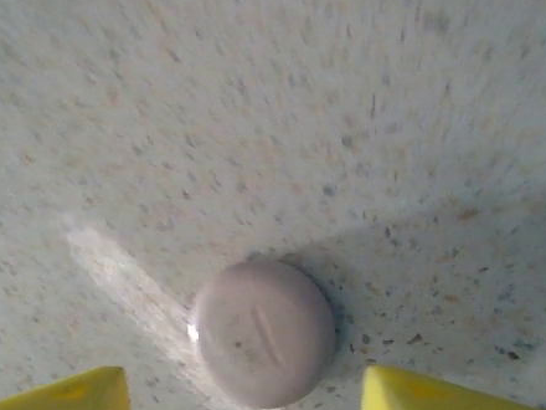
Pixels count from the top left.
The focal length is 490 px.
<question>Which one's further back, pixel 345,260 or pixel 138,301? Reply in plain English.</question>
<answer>Out of pixel 345,260 and pixel 138,301, the one further from the camera is pixel 138,301.</answer>
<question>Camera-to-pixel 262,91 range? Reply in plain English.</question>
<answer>The image puts pixel 262,91 at a depth of 172 millimeters.</answer>
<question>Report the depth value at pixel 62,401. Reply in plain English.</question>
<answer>Pixel 62,401 sits 72 millimeters from the camera.</answer>
